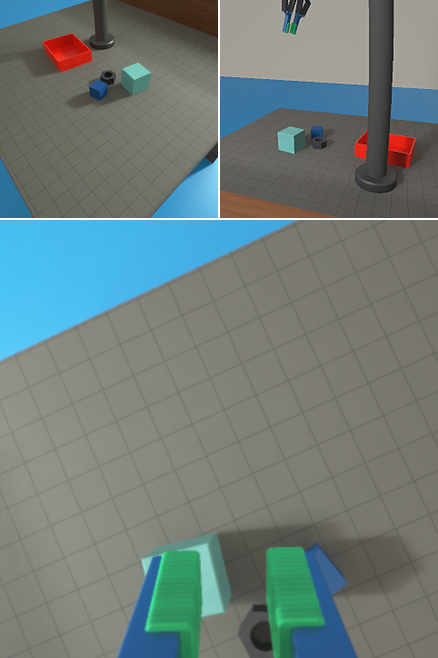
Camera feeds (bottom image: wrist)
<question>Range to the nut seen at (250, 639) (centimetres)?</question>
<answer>The estimated depth of the nut seen at (250, 639) from the camera is 41.2 centimetres.</answer>
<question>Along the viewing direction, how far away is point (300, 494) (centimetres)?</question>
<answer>Point (300, 494) lies at roughly 43.1 centimetres from the camera.</answer>
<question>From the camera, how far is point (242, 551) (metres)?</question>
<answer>The distance from the camera to point (242, 551) is 0.435 metres.</answer>
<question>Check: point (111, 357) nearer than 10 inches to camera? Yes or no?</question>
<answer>No.</answer>
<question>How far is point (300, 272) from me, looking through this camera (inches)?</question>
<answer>Seen from the camera, point (300, 272) lies at a depth of 17.2 inches.</answer>
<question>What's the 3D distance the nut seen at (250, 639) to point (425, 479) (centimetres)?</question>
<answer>Taking depth into account, the nut seen at (250, 639) and point (425, 479) are 19.5 centimetres apart.</answer>
